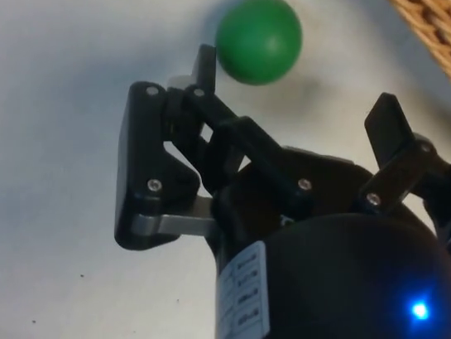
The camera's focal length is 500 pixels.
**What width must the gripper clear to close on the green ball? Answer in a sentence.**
Edge to edge, the green ball spans 44 millimetres.

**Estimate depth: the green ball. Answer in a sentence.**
The green ball appears at a camera distance of 232 millimetres.

